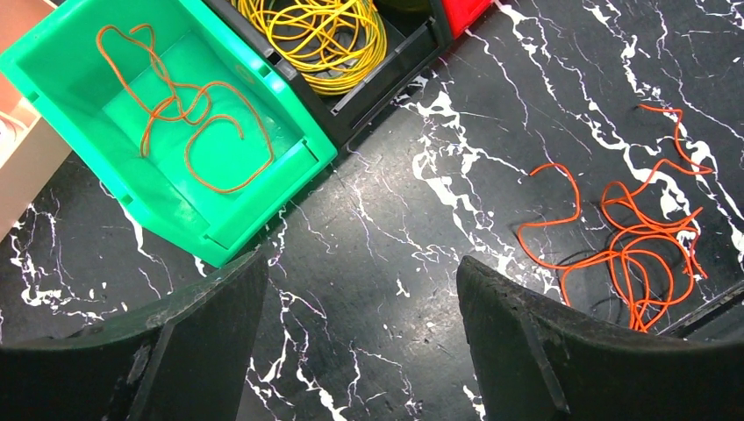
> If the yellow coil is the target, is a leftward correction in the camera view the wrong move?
no
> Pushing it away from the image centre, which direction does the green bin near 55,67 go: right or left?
left
